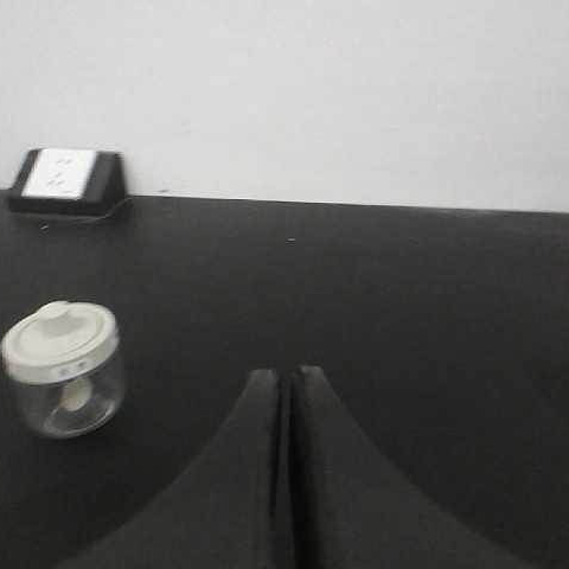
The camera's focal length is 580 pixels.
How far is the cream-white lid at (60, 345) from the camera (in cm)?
45.4
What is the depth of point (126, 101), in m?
0.85
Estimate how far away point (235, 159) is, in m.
0.87
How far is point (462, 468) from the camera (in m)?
0.43
